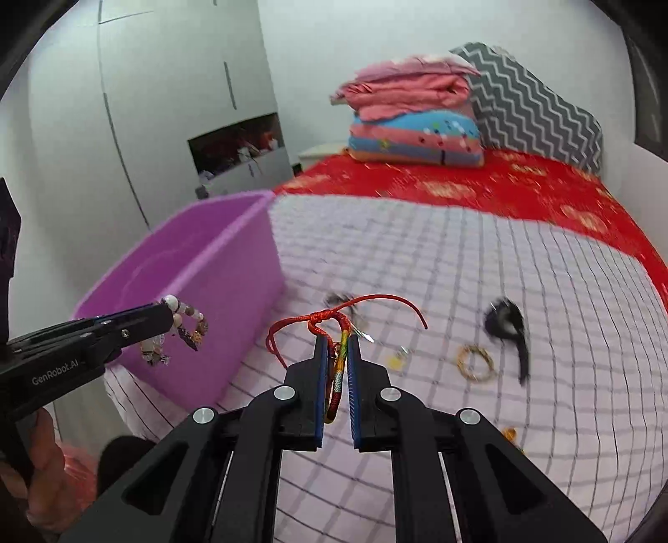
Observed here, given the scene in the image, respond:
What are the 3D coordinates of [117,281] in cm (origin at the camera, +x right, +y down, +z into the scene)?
(-38.3, -0.5, 32.8)

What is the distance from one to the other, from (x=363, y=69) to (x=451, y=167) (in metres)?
0.656

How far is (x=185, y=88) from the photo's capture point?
1.162 m

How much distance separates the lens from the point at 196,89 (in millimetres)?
1238

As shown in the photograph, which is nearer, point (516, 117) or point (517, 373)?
point (517, 373)

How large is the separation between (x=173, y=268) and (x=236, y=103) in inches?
74.73

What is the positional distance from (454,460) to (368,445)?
2.6 centimetres

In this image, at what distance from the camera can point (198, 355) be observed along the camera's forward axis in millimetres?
280

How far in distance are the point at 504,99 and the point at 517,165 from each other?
1.650ft

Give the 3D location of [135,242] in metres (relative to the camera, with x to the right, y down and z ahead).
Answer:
(-1.283, -0.270, 1.251)

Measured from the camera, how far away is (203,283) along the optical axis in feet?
0.897

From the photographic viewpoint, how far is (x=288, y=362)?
0.359 m

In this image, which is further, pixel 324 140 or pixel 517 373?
pixel 324 140

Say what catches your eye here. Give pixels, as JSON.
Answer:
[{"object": "red cord bracelet", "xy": [340, 334]}]

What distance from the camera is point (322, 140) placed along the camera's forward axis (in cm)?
206.9

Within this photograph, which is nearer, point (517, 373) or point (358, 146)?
point (517, 373)

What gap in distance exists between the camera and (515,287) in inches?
15.89

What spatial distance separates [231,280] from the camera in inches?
12.86
